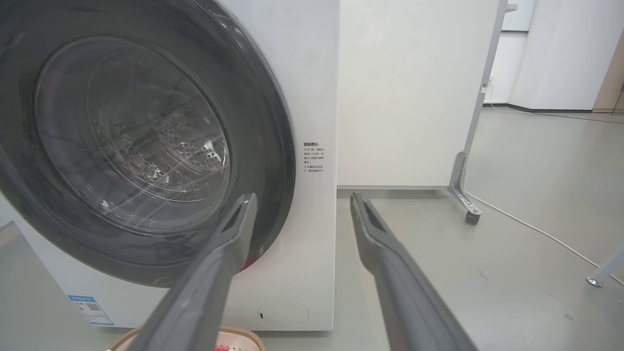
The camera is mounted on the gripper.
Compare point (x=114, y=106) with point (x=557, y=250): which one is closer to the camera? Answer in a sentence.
Of point (x=114, y=106) and point (x=557, y=250), the one in front from the camera's view is point (x=114, y=106).
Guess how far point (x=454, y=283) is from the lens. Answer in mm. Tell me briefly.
Along the camera's viewing axis, point (x=454, y=283) is 716 millimeters out.
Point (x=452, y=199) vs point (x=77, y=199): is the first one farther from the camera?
yes
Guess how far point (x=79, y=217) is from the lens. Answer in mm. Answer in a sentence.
The distance between the camera and point (x=79, y=217) comes out to 411 millimeters.
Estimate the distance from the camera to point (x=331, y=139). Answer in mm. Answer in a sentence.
Seen from the camera, point (x=331, y=139) lies at a depth of 352 millimeters.
